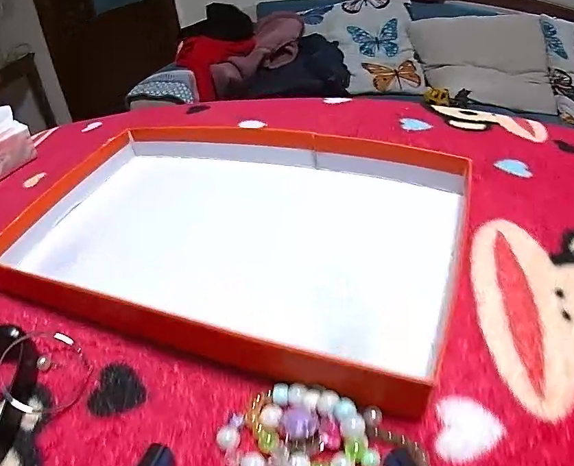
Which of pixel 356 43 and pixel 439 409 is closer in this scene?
pixel 439 409

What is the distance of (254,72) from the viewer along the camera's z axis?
1.47 m

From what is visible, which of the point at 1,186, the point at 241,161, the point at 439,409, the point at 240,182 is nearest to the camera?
the point at 439,409

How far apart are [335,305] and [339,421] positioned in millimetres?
71

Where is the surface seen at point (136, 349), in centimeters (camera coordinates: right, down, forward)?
(-7.8, 5.8, 20.2)

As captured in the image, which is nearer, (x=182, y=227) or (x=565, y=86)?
(x=182, y=227)

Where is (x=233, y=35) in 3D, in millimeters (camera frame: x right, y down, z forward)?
(-188, -758, 1459)

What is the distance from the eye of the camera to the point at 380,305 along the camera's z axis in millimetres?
206

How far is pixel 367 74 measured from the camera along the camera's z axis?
1516mm

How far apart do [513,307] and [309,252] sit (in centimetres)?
11.9

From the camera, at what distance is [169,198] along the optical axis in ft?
1.03

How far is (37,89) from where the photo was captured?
2241mm

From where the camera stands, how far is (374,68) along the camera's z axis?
1528 millimetres

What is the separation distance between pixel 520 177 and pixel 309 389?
255 mm

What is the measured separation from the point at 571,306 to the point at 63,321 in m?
0.29

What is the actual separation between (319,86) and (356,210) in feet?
3.87

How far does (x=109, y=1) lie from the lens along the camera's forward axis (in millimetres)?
2139

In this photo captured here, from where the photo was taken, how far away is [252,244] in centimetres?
25.7

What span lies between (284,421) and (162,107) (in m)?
0.49

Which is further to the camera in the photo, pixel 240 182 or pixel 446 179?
pixel 240 182

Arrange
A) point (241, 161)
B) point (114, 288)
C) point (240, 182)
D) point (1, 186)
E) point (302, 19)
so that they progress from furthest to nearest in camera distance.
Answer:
1. point (302, 19)
2. point (1, 186)
3. point (241, 161)
4. point (240, 182)
5. point (114, 288)

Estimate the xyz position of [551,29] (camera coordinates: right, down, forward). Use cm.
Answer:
(105.6, -92.2, 135.3)

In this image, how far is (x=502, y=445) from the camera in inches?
5.52
